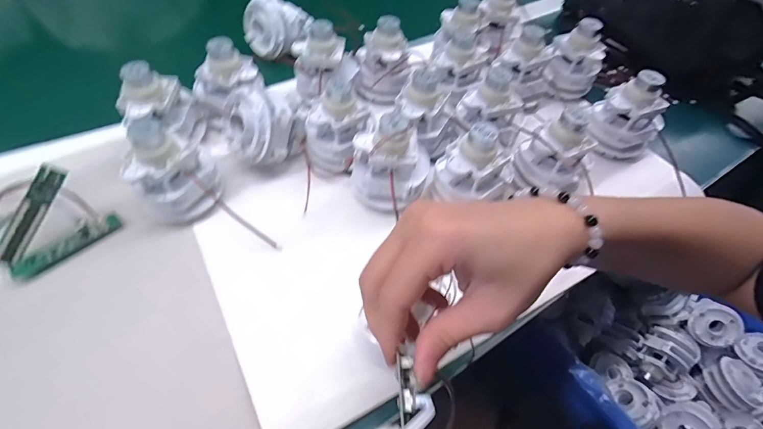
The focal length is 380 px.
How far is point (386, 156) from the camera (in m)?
0.314
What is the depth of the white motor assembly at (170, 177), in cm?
32.7
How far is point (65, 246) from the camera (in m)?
0.318
